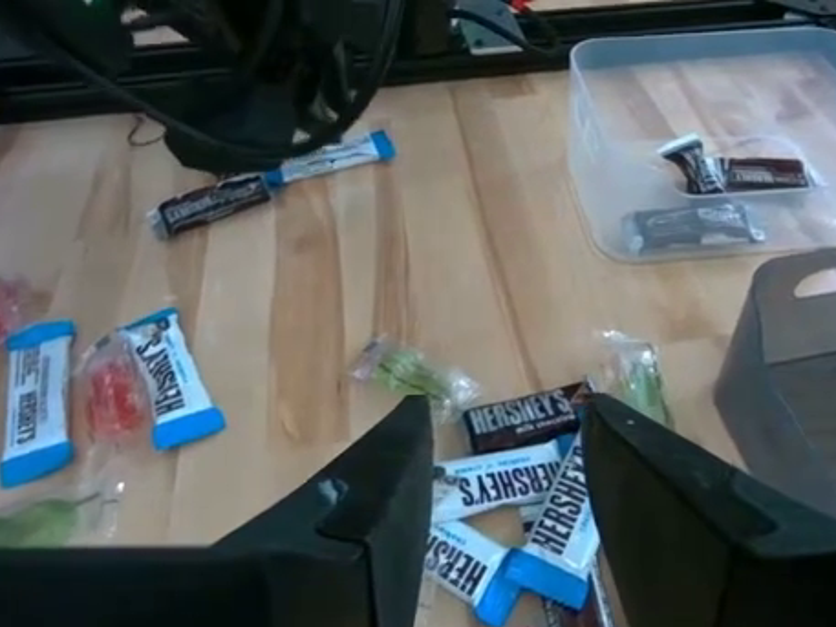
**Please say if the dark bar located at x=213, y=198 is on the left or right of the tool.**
left

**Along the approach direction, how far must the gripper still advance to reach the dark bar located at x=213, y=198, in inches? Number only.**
12.3

